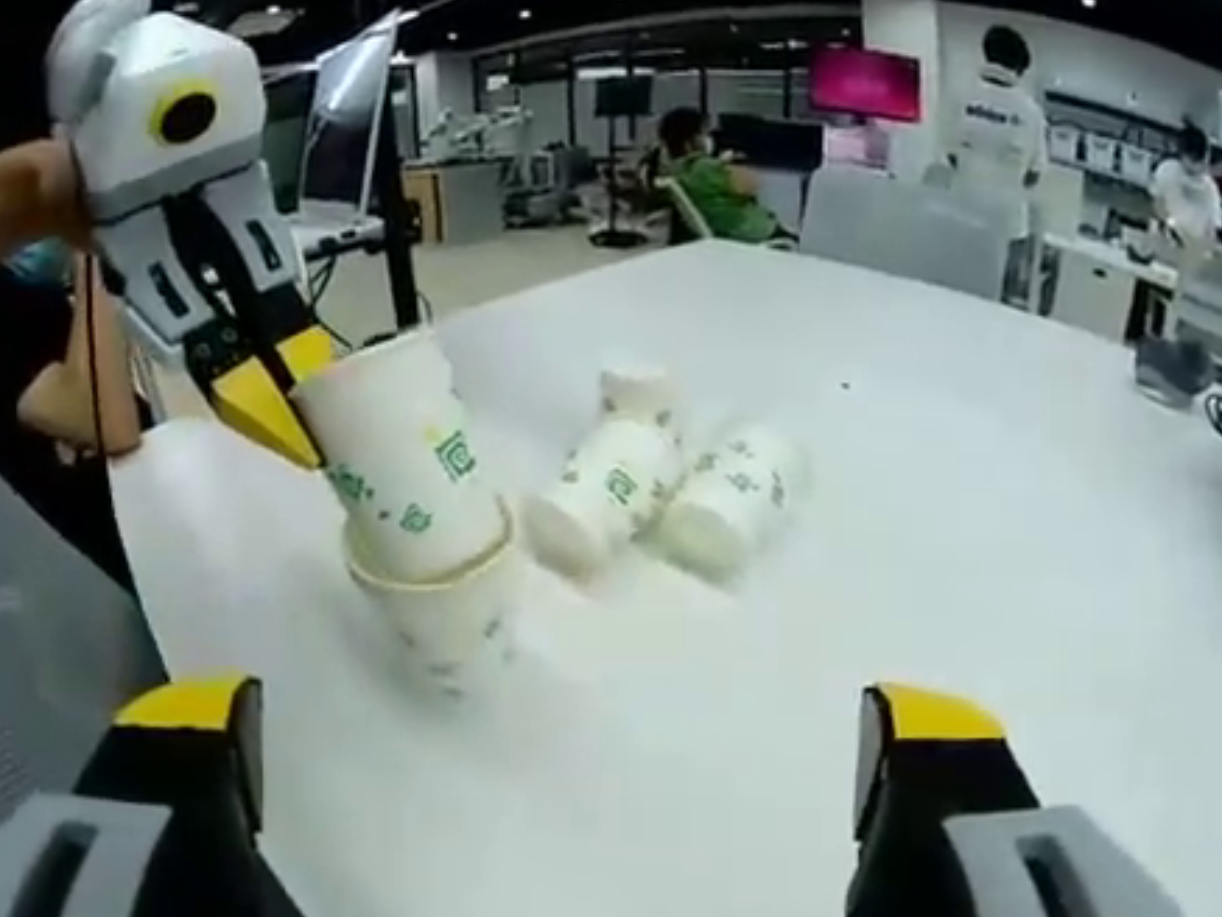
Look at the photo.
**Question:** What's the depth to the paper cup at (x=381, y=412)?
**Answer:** 200 mm

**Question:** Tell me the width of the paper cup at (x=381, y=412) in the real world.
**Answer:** 54 mm

